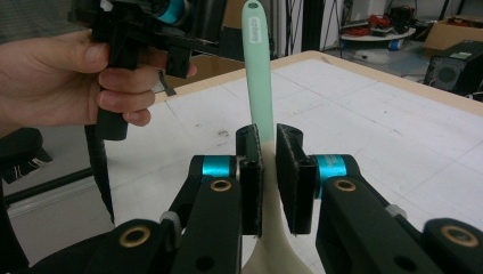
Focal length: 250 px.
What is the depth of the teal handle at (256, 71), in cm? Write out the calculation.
Physical span ≈ 1.1 cm
Edges: (246, 72), (270, 70)
Span in pixels = √((270 − 246)² + (72 − 70)²) = 24 px
Distance = focal length × physical span ÷ span in pixels = 250 × 1.1 ÷ 24 = 11.5 cm
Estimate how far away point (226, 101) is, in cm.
47.6
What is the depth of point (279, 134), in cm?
9.7
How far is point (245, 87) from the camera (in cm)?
52.1
